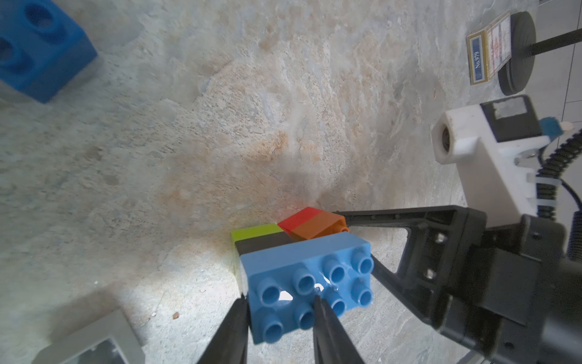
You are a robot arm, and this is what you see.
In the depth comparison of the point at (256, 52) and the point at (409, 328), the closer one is the point at (256, 52).
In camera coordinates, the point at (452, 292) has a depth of 0.117 meters.
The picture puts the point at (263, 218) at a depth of 0.140 meters.
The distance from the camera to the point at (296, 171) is 0.149 meters.
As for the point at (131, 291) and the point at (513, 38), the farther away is the point at (513, 38).
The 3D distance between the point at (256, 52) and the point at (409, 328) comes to 0.330 meters.
